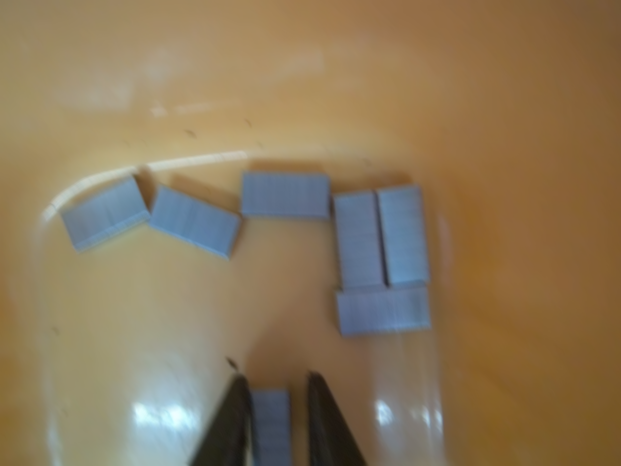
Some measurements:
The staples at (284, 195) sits 9 cm from the camera.
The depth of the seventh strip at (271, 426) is 9 cm.
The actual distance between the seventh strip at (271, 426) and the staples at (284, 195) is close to 7 cm.
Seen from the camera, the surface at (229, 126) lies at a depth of 8 cm.
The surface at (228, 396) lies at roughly 8 cm from the camera.
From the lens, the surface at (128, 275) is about 9 cm away.
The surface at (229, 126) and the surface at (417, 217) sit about 6 cm from each other.
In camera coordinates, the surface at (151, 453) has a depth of 9 cm.
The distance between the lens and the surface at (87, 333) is 9 cm.
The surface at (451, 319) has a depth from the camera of 10 cm.
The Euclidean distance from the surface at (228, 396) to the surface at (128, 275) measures 5 cm.
